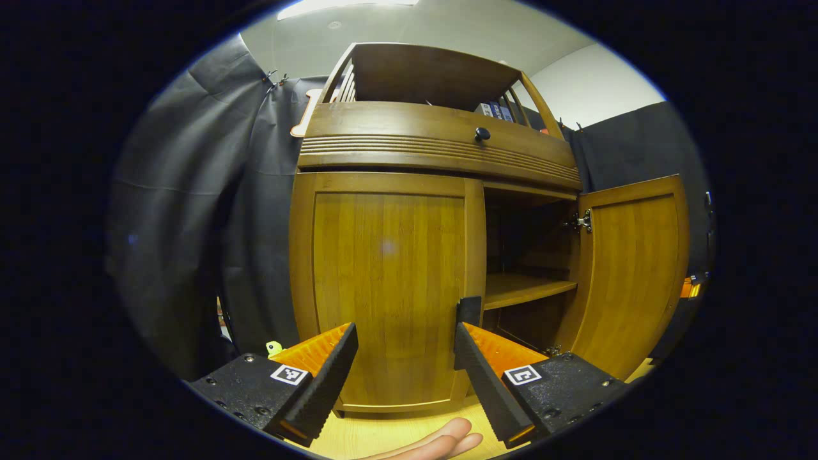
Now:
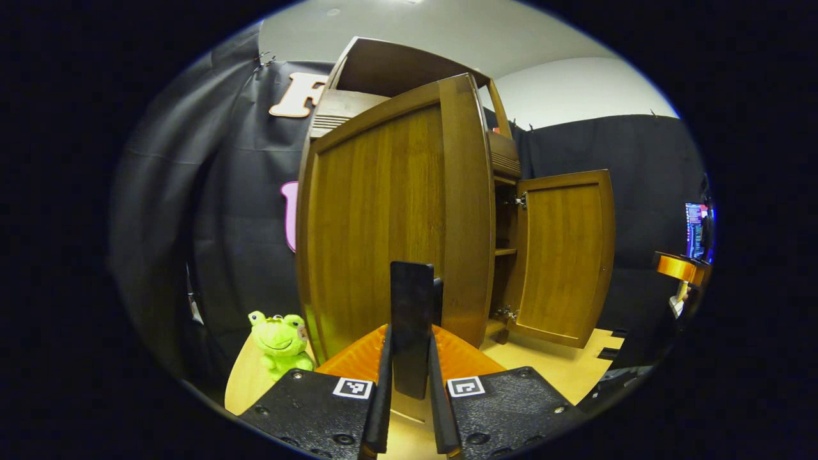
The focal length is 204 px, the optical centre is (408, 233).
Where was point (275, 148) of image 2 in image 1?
hidden
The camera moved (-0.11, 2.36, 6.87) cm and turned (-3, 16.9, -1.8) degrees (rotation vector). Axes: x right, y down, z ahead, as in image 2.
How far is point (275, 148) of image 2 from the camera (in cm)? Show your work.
Match in image 1: hidden, so can't triangulate
Depth by eye: about 50.9 cm
